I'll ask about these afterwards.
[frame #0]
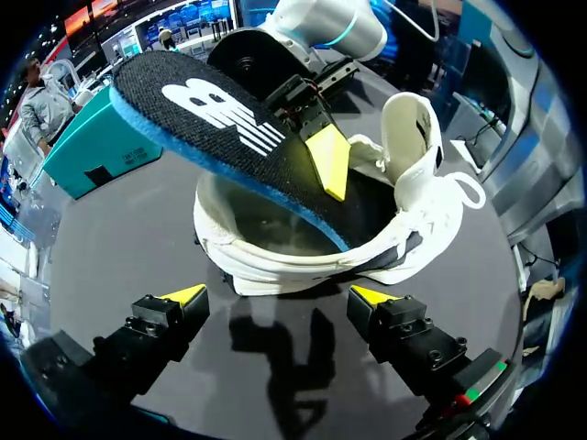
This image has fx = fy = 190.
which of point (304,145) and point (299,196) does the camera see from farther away point (304,145)
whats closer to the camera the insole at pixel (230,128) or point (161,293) insole at pixel (230,128)
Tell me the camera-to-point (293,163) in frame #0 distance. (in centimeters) 8.5
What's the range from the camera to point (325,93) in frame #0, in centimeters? 13.6
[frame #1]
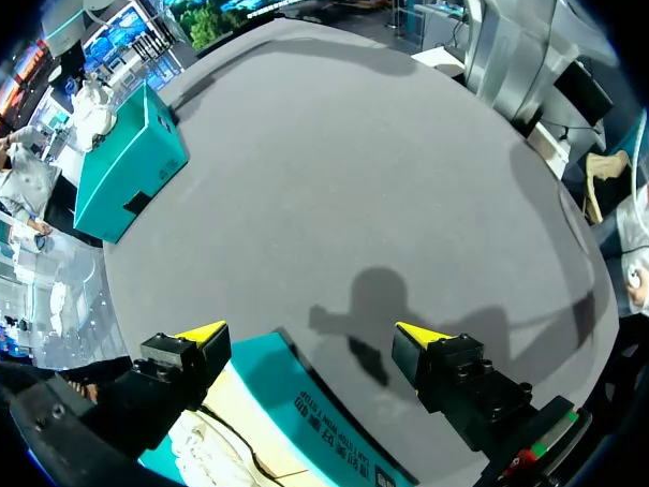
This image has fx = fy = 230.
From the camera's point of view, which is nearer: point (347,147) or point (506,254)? point (506,254)
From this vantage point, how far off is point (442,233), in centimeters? 29.4
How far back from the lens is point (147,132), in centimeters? 28.5
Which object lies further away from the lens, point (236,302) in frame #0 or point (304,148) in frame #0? point (236,302) in frame #0
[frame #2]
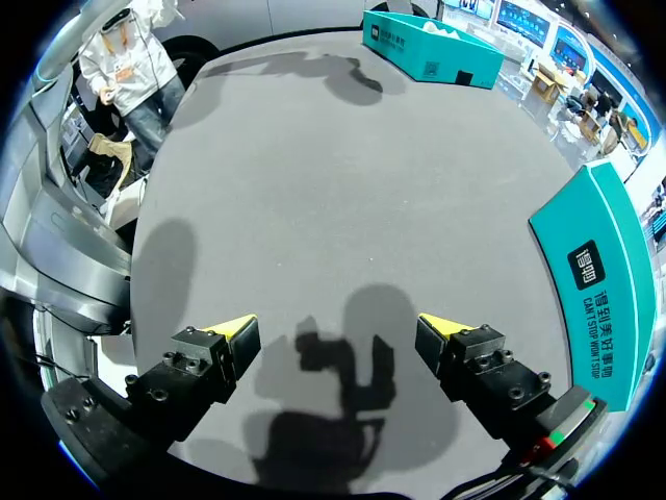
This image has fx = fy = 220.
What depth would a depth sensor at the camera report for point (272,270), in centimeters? 22.9
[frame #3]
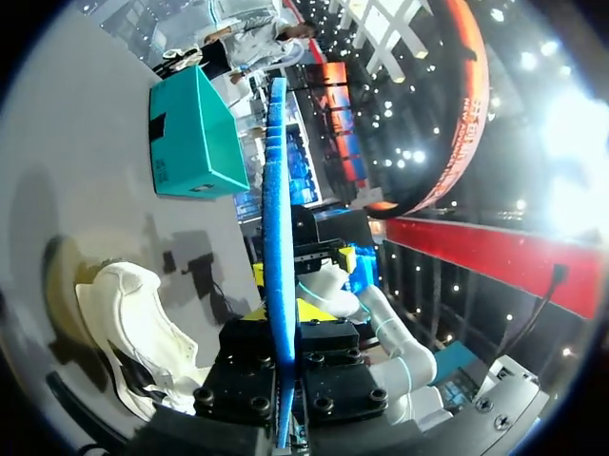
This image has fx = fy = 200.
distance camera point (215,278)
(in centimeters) 56.1
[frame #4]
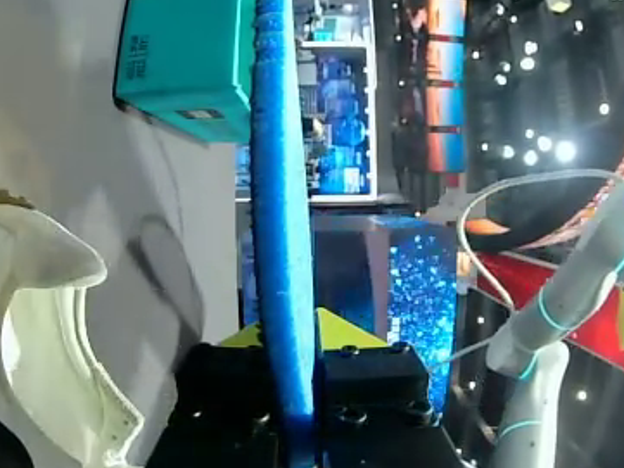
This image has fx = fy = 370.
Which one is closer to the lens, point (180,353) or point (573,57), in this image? point (180,353)
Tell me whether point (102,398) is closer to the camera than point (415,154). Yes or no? Yes
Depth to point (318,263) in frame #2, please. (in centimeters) 23.1
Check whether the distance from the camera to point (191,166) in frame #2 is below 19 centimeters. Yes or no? No
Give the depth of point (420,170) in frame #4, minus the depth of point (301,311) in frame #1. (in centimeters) 554.2
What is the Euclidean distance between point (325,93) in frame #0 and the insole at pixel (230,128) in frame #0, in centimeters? 11.7
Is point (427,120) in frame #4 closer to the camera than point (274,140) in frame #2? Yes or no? No
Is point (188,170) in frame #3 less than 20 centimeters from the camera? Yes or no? No
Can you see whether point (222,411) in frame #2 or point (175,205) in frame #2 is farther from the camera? point (175,205) in frame #2
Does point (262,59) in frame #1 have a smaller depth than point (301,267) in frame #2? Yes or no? No
